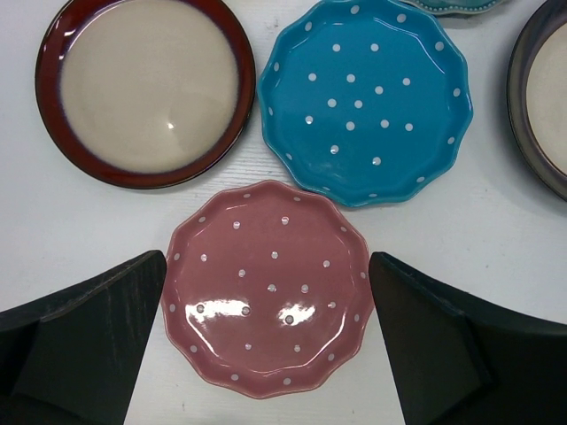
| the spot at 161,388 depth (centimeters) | 33 |
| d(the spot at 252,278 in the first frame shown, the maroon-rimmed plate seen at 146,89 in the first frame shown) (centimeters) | 21 |
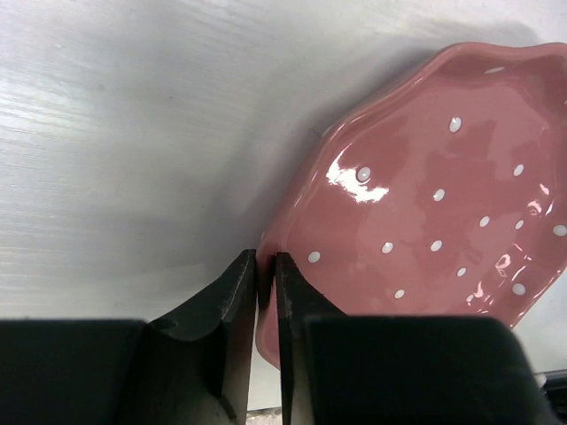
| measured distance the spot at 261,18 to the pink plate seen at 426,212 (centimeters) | 12 |
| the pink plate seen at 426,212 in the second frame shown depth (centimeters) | 17 |
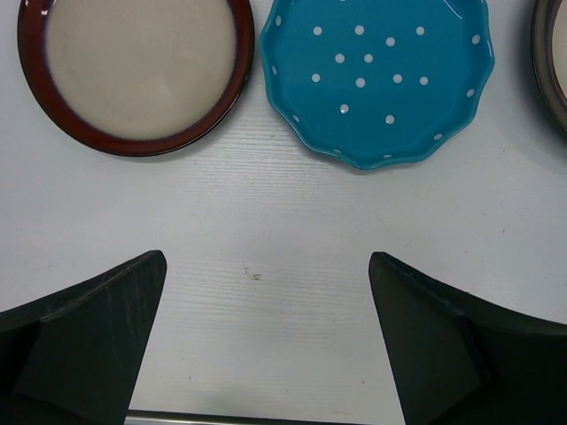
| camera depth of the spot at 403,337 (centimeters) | 11 |
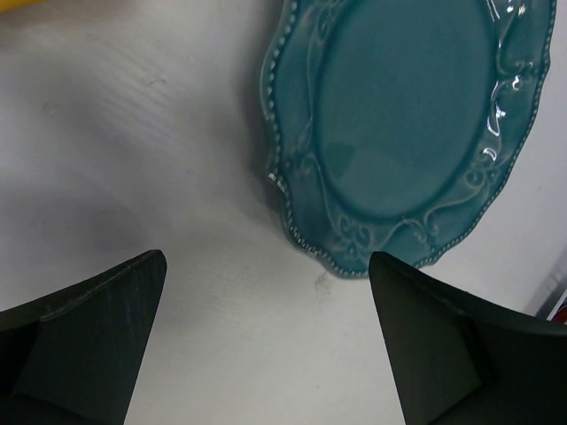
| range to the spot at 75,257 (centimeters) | 14 |
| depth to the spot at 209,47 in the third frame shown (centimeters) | 30 |
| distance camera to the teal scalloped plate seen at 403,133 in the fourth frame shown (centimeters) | 19 |
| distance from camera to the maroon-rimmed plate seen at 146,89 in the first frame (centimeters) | 33 |
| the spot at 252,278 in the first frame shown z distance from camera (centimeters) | 33 |
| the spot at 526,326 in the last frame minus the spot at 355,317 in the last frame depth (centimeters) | -18 |
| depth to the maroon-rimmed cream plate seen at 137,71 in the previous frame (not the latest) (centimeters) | 30 |
